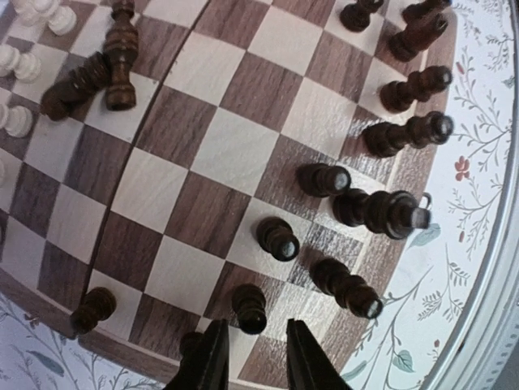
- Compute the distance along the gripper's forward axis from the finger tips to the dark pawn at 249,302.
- approximately 13 mm
